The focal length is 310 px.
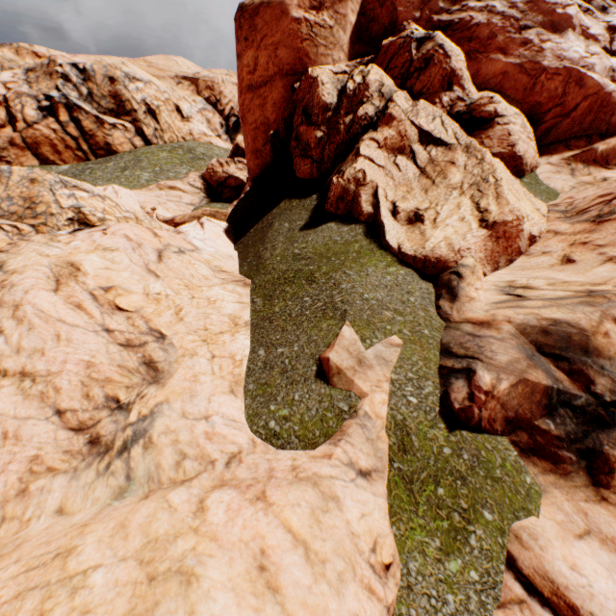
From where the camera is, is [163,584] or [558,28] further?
[558,28]

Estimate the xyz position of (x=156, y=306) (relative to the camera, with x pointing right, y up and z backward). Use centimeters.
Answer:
(-208, 2, -423)

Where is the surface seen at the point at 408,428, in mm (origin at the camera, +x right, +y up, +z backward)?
(981, -1178, -3004)

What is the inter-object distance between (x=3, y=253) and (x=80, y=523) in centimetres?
391

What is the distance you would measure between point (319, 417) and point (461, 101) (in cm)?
851

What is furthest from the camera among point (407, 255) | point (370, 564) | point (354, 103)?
point (354, 103)

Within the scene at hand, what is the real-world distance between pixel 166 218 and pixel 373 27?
21.7 metres

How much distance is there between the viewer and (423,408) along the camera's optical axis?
123 inches

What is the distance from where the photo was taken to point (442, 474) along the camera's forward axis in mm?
2787

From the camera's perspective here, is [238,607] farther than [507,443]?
No

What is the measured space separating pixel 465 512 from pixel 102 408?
3559mm

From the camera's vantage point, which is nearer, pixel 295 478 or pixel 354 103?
pixel 295 478

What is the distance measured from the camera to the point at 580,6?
7.82 meters

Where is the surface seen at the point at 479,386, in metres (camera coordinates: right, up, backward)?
(1.69, -0.77, -3.03)

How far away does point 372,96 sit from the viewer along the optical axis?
6727 millimetres

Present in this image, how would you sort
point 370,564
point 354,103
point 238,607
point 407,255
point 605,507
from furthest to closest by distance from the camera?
point 354,103 → point 407,255 → point 605,507 → point 370,564 → point 238,607

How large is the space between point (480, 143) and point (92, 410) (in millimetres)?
8696

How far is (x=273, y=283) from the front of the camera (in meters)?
5.06

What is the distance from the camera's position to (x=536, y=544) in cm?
252

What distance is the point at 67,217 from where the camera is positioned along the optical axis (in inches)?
644

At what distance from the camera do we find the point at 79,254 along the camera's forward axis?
415 centimetres

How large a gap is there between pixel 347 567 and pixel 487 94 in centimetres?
944

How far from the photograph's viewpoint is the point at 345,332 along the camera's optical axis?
3.77 metres
